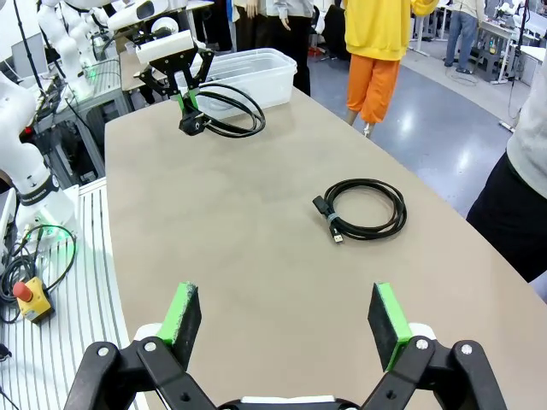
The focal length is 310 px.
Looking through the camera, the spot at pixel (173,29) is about 355 mm away.
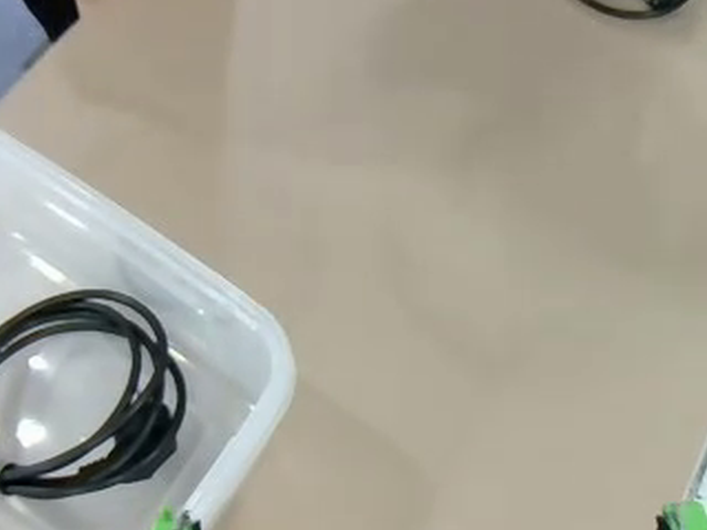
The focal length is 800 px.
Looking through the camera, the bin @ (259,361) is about 419 mm away.
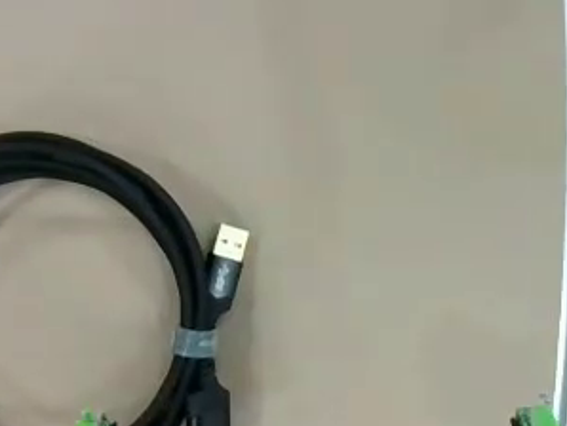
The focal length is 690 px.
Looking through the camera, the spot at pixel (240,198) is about 282 mm away.
